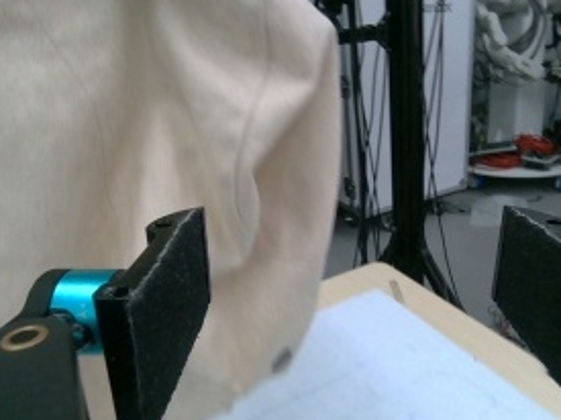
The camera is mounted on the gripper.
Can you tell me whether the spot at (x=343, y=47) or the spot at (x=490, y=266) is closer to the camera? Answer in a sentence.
The spot at (x=343, y=47) is nearer.
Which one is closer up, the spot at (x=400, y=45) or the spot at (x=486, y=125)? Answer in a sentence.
I'd say the spot at (x=400, y=45).
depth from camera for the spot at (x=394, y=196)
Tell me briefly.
1.5 m from the camera.
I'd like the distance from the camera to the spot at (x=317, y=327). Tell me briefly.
Around 0.6 m.
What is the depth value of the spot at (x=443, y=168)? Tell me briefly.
Roughly 2.5 m.
